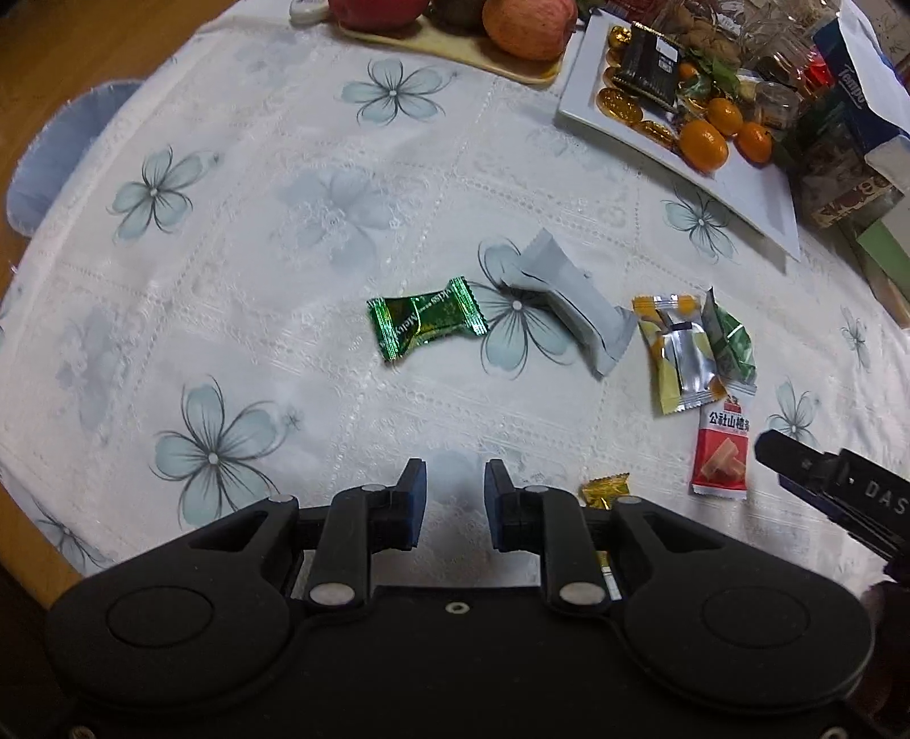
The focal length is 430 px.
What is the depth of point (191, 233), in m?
0.209
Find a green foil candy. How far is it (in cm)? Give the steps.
Position in the image: (405, 322)
Edge pixels: (375, 331), (476, 302)
Span in pixels = √((476 - 375)² + (331 - 302)²) = 105 px
Actual span ≈ 5.5 cm
Distance = focal length · actual span / span in pixels = 430 · 5.5 / 105 = 22.5 cm
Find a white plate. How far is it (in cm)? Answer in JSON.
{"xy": [756, 193], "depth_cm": 30.2}
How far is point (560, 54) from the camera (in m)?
0.280
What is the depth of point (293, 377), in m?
0.205
